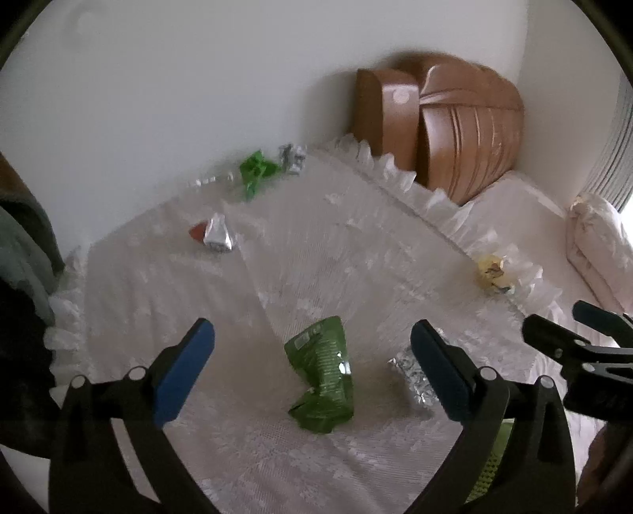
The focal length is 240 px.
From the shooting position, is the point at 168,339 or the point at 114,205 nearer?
the point at 168,339

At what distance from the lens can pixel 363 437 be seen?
0.182 meters

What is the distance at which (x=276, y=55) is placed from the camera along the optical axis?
32.4 centimetres

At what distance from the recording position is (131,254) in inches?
12.81

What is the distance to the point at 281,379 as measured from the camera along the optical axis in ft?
0.732

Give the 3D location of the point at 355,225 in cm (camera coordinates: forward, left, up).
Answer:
(35.6, -6.5, 4.8)

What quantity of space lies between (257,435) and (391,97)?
0.580 metres

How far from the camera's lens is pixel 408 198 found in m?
0.393

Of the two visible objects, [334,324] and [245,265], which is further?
[245,265]

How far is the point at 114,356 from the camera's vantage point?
22.1 centimetres

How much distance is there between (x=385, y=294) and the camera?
11.09 inches

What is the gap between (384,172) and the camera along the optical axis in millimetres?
431

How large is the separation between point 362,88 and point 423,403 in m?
0.542

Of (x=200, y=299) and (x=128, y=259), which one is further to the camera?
(x=128, y=259)

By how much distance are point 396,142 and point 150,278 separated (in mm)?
541

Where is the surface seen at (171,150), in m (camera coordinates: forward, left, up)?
(0.347, 0.249, 0.189)

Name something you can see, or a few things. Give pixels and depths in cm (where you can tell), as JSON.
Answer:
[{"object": "silver foil wrapper", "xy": [415, 380], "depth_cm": 21.0}, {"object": "yellow crumpled wrapper", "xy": [493, 273], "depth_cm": 26.0}, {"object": "crumpled green snack bag", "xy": [322, 376], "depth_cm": 19.3}, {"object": "bright green wrapper", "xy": [254, 172], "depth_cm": 39.6}, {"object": "pillow", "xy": [597, 233]}, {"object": "wooden headboard", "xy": [454, 122], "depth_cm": 53.1}]

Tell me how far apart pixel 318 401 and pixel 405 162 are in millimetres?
537
